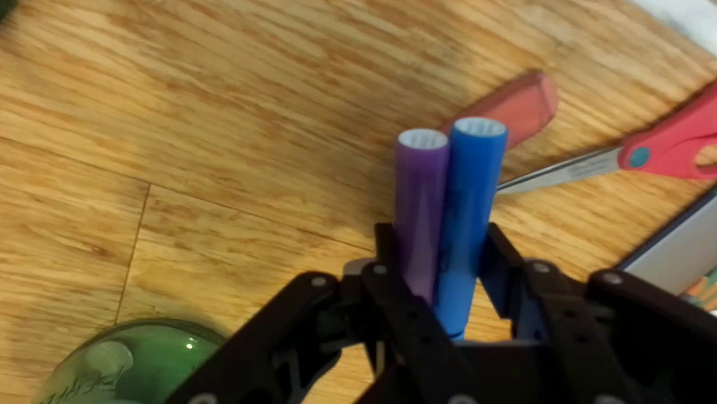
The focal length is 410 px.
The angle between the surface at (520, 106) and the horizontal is 10°.
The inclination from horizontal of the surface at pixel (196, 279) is 0°.
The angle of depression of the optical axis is 64°.
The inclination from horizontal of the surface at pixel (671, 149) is 9°.
